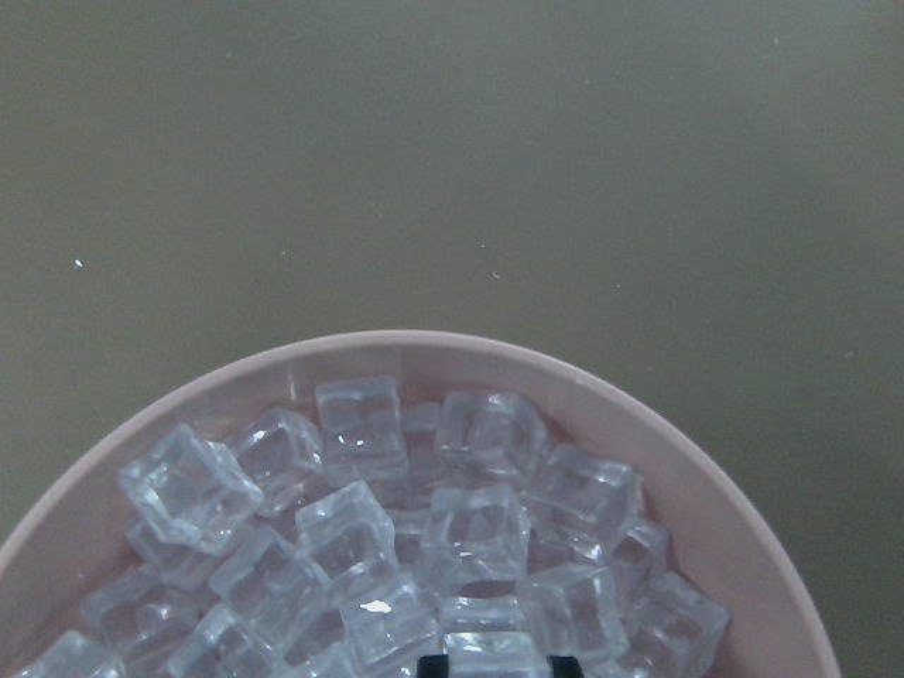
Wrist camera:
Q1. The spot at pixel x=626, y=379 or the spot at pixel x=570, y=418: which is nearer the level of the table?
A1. the spot at pixel x=626, y=379

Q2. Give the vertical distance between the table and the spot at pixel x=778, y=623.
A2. 0.081 meters

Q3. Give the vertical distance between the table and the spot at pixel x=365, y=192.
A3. 0.000 meters

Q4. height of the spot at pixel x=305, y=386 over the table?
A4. 0.079 meters

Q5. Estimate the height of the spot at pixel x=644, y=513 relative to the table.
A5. 0.070 meters

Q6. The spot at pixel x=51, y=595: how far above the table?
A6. 0.079 meters

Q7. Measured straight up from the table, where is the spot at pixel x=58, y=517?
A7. 0.091 meters

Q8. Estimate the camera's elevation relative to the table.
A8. 0.248 meters

